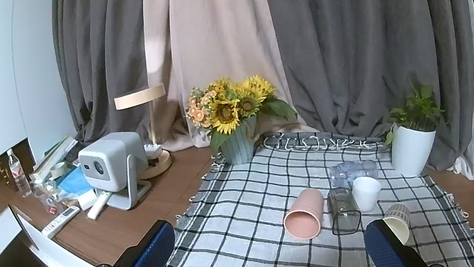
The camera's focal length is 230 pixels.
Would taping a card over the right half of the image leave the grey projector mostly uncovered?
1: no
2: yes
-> 2: yes
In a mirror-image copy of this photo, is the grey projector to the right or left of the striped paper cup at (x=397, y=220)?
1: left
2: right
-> 2: right
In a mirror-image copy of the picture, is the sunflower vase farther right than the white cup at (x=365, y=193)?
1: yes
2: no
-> 1: yes
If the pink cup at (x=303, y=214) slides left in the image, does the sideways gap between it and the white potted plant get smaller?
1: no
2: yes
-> 1: no
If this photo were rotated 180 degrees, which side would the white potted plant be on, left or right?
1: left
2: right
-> 1: left
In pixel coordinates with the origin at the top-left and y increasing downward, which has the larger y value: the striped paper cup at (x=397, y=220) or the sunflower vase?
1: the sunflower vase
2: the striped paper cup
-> 2: the striped paper cup
